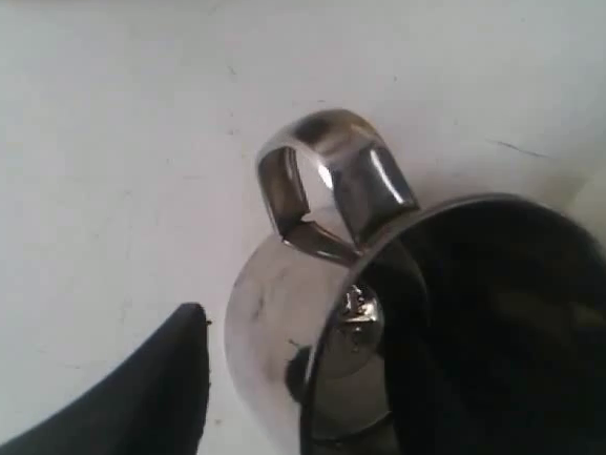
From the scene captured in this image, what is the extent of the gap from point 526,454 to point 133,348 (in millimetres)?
114

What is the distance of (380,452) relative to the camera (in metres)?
0.177

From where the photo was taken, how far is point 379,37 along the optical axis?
7.18 inches

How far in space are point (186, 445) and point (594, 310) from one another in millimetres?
99

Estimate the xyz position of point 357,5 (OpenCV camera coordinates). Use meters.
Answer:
(0.019, -0.078, 0.179)

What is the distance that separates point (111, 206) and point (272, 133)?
55 mm

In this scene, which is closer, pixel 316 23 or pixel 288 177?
pixel 288 177

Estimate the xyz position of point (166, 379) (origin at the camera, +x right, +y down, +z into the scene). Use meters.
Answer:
(-0.023, 0.025, 0.087)

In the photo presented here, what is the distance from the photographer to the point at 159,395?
0.270 ft

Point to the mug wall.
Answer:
(272, 331)

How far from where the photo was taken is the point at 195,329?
0.338ft

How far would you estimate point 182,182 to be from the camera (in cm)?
15.7

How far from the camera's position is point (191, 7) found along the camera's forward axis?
158 millimetres

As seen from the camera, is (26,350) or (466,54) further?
(466,54)

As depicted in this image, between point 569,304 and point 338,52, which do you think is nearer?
point 569,304

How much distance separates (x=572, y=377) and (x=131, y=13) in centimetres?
15.7

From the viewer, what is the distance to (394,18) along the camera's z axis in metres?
0.185

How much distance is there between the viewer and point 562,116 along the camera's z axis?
0.694 feet
